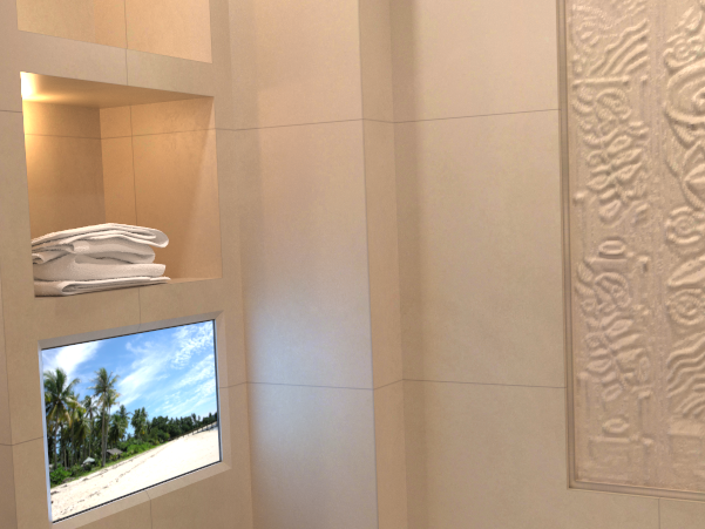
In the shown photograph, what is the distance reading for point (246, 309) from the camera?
2.65 meters

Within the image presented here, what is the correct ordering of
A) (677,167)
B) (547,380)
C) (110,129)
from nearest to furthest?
(677,167)
(547,380)
(110,129)

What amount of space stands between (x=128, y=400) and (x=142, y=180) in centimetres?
64

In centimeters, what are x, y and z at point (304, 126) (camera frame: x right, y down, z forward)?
(-12, -33, 253)

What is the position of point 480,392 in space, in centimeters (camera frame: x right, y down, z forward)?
(31, 31, 250)

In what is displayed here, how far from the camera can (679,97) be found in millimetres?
2250

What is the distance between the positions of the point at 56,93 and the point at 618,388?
1446 mm

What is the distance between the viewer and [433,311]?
2.55 m

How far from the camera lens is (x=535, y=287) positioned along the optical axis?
2.41m

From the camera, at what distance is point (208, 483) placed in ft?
8.29

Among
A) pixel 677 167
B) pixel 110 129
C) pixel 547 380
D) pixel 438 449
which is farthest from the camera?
pixel 110 129

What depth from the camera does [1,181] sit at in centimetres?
200

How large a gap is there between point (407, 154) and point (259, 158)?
1.21 feet

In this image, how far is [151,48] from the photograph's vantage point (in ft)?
8.70

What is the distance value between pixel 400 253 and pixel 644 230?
60cm

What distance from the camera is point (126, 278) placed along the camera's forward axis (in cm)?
229

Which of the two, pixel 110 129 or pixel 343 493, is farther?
pixel 110 129

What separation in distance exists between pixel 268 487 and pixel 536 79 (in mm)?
1211

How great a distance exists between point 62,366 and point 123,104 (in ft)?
2.66

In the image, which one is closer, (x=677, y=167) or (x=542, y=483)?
(x=677, y=167)

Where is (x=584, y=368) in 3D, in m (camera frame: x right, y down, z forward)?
(0.54, 0.24, 2.39)

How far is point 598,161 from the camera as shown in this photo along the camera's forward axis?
2347 mm
